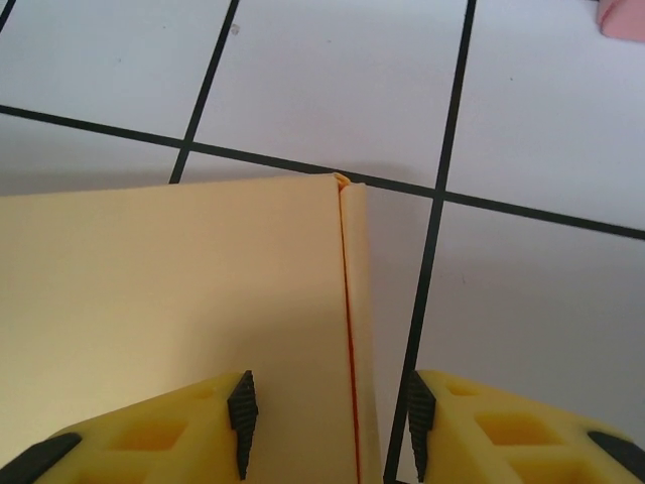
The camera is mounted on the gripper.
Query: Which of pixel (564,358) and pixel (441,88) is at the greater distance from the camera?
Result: pixel (441,88)
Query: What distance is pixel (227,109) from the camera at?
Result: 16.0 cm
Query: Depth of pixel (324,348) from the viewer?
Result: 9.5 cm
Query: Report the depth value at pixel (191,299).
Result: 10.9 cm
